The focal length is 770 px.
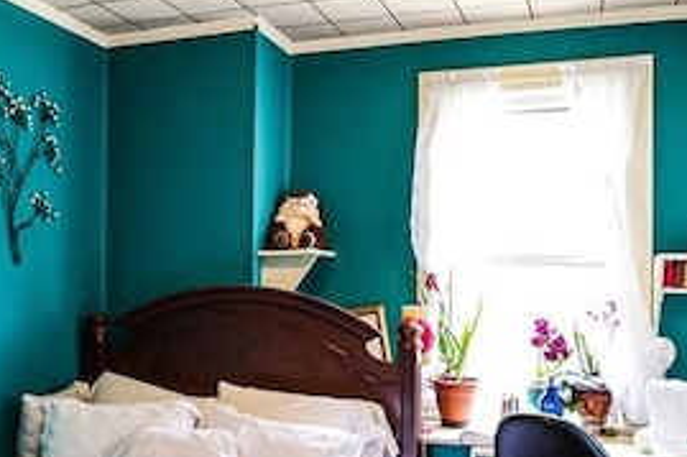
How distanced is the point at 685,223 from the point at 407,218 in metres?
1.21

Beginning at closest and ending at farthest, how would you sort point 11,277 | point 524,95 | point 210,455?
point 210,455 < point 11,277 < point 524,95

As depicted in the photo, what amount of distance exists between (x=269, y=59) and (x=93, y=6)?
82cm

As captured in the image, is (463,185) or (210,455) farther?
(463,185)

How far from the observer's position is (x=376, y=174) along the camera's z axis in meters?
3.85

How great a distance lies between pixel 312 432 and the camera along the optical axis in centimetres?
281

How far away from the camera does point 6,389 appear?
10.1ft

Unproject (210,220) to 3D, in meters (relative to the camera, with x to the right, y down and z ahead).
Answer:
(-0.63, -0.02, 3.63)

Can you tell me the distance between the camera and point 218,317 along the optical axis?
3.42 metres

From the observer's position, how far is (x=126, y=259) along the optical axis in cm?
375

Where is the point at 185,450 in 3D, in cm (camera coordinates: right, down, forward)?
(-57, 80, 264)

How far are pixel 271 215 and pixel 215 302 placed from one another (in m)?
0.56

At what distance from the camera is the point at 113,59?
389 cm

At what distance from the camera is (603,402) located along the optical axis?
331 centimetres

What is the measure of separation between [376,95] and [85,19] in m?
1.40

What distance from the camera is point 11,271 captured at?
10.4 feet

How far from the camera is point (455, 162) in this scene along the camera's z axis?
3.74 m

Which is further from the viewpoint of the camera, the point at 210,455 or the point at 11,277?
the point at 11,277

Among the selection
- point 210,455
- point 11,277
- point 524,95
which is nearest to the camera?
point 210,455

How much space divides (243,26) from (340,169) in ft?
2.63

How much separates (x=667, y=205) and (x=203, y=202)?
2.07m

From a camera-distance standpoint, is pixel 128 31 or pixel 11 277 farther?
pixel 128 31

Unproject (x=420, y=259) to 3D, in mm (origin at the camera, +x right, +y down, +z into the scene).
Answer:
(356, 159, 3691)
